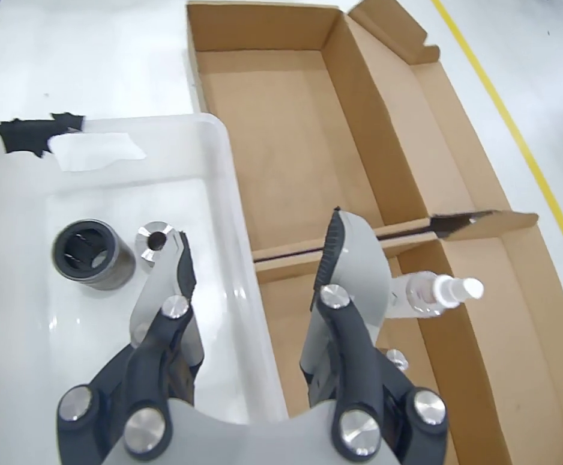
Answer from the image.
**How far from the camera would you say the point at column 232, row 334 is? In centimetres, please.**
About 29.5cm from the camera.

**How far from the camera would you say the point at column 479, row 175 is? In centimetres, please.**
About 47.2cm from the camera.

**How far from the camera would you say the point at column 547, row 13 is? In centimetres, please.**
About 232.7cm from the camera.

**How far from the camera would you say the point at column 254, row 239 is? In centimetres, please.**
About 32.9cm from the camera.

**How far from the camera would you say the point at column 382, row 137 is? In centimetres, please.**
About 36.1cm from the camera.

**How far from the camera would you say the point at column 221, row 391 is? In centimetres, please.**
About 27.8cm from the camera.

